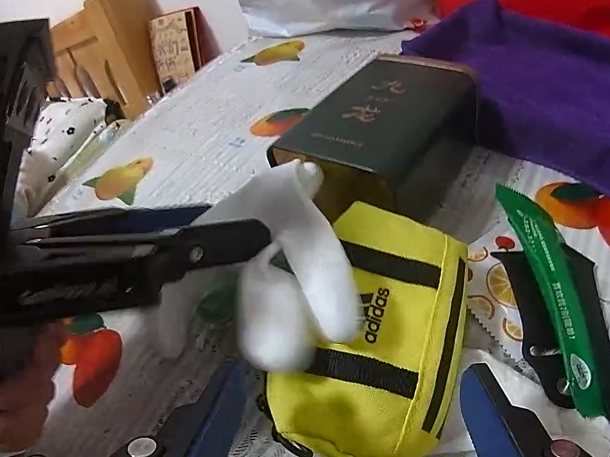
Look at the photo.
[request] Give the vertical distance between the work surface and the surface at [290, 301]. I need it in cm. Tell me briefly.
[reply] Its height is 5.8 cm.
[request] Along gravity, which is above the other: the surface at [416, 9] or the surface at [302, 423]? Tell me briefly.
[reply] The surface at [302, 423] is higher.
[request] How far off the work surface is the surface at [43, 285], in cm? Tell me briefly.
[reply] Its height is 11.1 cm.
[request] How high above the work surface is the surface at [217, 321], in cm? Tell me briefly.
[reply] Its height is 0.0 cm.
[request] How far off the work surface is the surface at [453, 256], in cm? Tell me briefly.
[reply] It's 4.1 cm up.
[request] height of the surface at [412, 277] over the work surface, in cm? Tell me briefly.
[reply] Its height is 4.4 cm.
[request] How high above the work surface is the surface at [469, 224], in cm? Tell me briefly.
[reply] Its height is 0.0 cm.
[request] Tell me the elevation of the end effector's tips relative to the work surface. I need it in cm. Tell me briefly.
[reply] The tips are 5.2 cm up.
